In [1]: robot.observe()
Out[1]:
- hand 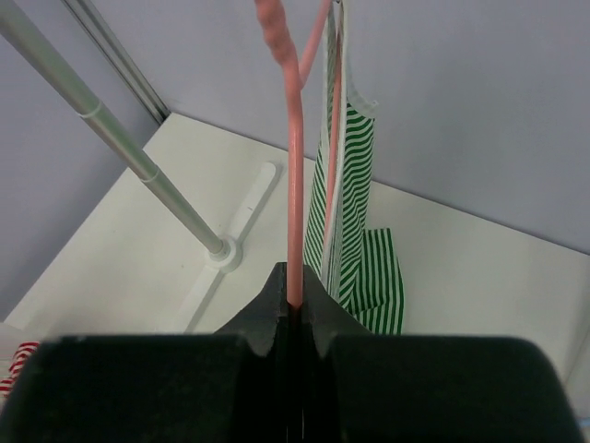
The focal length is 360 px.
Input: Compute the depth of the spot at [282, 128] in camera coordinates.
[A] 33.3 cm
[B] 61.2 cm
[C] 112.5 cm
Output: B
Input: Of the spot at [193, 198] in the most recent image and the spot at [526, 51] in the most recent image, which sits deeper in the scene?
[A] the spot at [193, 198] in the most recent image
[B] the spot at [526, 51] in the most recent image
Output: A
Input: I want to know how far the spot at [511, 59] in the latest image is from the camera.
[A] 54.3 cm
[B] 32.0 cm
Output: B
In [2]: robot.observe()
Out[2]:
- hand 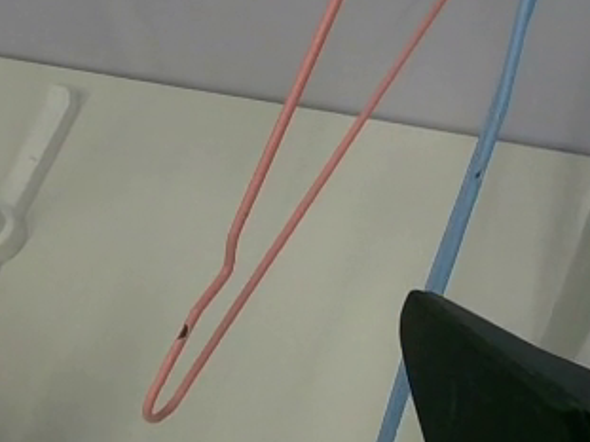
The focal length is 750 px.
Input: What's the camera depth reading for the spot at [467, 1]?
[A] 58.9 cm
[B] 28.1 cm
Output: A
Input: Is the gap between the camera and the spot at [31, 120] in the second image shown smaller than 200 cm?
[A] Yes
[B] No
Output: A
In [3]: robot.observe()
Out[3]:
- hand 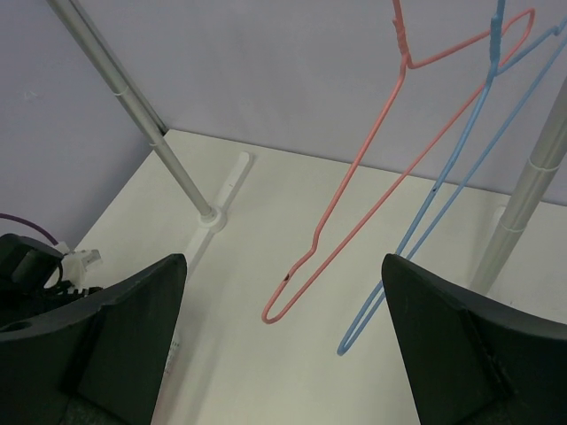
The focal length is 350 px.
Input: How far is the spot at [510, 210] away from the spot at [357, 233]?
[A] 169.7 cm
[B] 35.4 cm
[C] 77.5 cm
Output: B
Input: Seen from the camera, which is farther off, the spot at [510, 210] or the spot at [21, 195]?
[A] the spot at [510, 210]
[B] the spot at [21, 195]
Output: B
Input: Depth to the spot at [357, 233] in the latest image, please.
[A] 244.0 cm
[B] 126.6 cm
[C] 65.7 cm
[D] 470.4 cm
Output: C
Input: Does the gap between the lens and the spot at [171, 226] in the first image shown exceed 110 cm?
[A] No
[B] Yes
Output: A
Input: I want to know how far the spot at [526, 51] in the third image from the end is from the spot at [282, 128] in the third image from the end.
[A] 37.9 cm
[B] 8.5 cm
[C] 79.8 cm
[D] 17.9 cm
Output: A
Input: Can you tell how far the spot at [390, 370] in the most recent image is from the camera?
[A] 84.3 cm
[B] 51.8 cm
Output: B
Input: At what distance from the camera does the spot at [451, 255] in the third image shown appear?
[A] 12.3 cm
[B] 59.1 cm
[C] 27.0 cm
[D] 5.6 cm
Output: B
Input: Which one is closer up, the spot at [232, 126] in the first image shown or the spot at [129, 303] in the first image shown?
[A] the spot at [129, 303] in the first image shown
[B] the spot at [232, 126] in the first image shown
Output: A
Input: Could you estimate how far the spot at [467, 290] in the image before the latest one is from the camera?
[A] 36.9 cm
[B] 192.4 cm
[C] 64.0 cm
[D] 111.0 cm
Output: C
